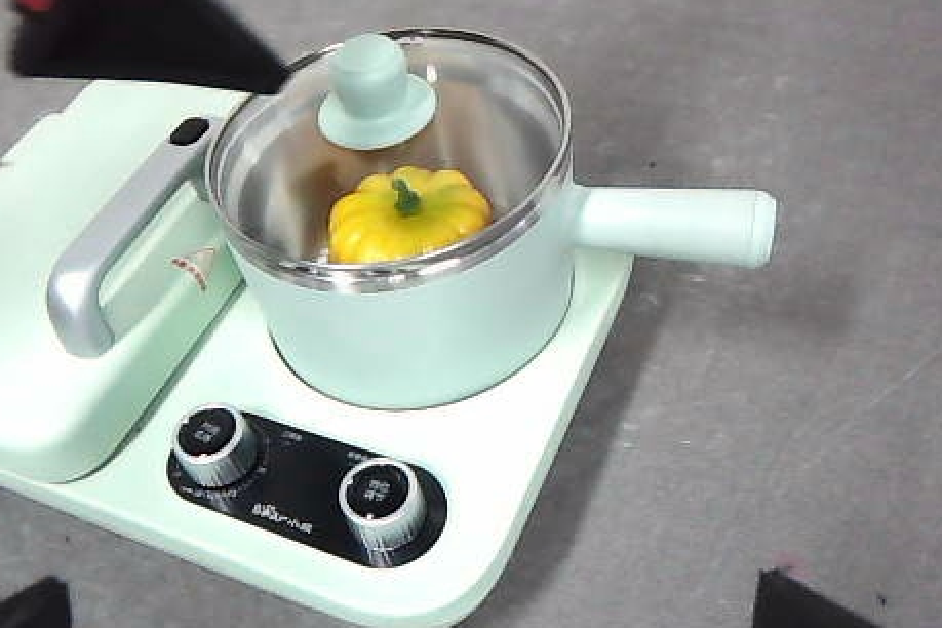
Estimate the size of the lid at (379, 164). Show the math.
Physical size ≈ 15.2 cm
Edges: (228, 225), (563, 91)
Size in pixels = √((563 − 228)² + (225 − 91)²) = 361 px
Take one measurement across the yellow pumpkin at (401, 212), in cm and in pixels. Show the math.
Physical size ≈ 7.2 cm
Edges: (329, 230), (480, 193)
Size in pixels = √((480 − 329)² + (230 − 193)²) = 155 px
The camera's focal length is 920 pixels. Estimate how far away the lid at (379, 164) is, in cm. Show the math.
Depth = focal length × physical size / size in pixels = 920 × 15.2 / 361 = 38.7 cm
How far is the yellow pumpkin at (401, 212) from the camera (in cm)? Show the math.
Depth = focal length × physical size / size in pixels = 920 × 7.2 / 155 = 42.7 cm
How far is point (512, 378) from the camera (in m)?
0.418
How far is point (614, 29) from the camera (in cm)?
65.9
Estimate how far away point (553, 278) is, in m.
0.400
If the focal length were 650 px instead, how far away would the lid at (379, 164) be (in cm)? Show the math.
Depth = focal length × physical size / size in pixels = 650 × 15.2 / 361 = 27.4 cm
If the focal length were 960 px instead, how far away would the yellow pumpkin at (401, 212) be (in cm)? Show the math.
Depth = focal length × physical size / size in pixels = 960 × 7.2 / 155 = 44.6 cm
